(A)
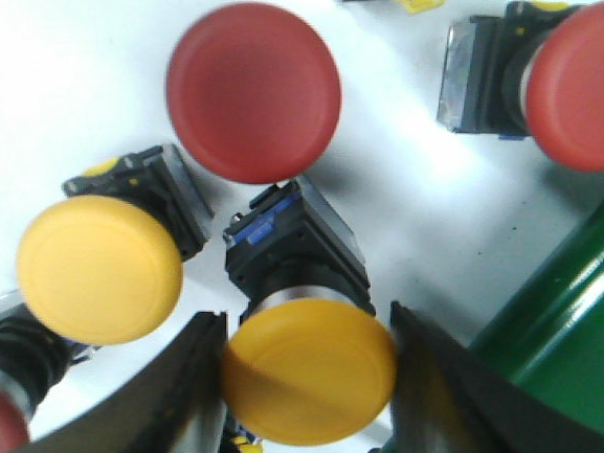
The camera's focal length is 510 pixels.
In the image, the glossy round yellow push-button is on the left.
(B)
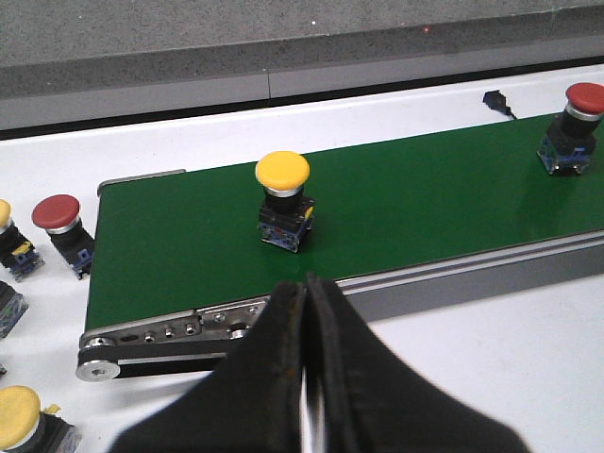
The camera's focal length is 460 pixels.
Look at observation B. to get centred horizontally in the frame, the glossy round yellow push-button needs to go right.
